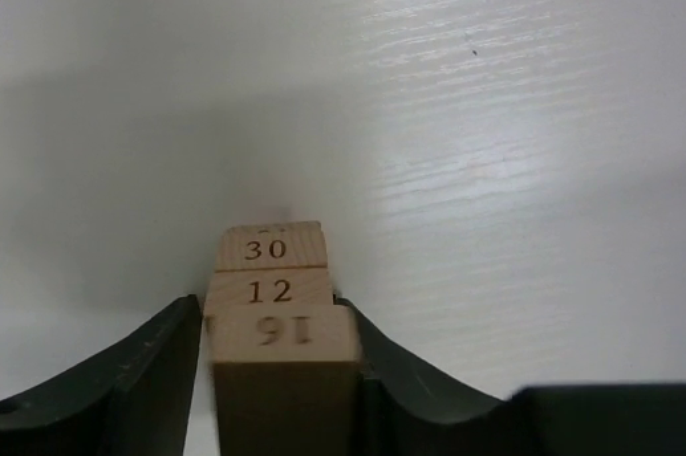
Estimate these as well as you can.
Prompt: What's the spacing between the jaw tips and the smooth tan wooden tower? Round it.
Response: 6 cm.

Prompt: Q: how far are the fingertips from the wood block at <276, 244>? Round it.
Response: 3 cm.

